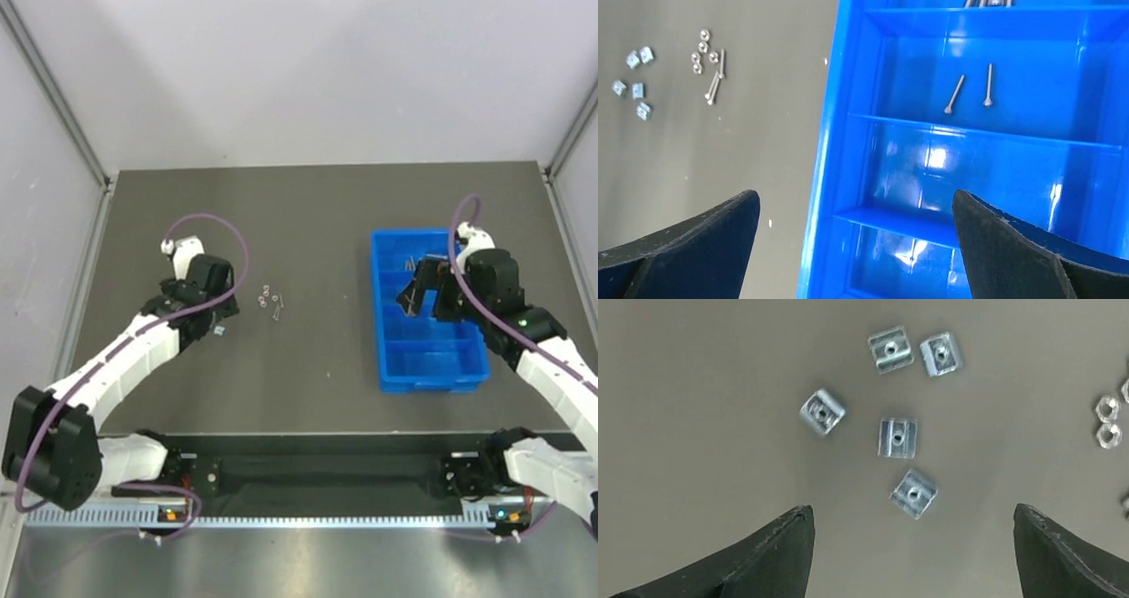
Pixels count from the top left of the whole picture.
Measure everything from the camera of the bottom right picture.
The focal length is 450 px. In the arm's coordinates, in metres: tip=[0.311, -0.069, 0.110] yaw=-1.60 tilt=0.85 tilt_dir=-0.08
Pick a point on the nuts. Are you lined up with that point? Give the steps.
Nuts: at (897, 437)
Spot straight below the gripper: (904, 490)
Gap right in the image: about -0.004 m
Gap up in the image: about 0.029 m
Image right, in the arm's axes = (cos(yaw), sin(yaw)) = (cos(-1.60), sin(-1.60)) = (-0.029, -1.000)
Image up, in the arm's axes = (-sin(yaw), cos(yaw)) = (1.000, -0.029)
Move = gap right * image right + gap up * image up = -0.004 * (-0.029, -1.000) + 0.029 * (1.000, -0.029) = (0.029, 0.003) m
Target = tip + move = (0.311, -0.069) + (0.029, 0.003) = (0.340, -0.066) m
Distance to move = sqrt(0.029^2 + 0.003^2) = 0.029 m
Lined up (within 0.02 m)? 0.029 >= 0.02, so no
